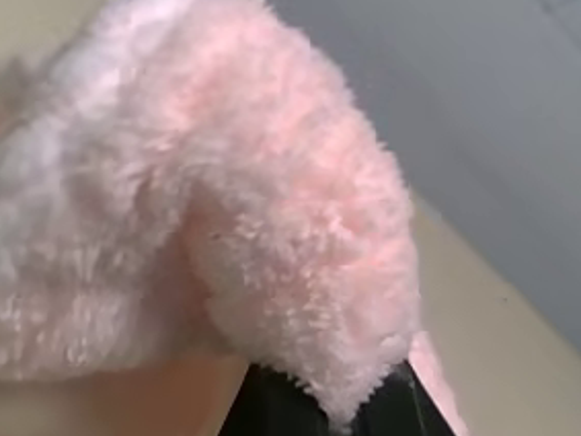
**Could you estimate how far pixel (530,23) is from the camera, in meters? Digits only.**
1.027

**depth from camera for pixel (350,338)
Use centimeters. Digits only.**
10.1

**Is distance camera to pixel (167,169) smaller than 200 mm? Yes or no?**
yes

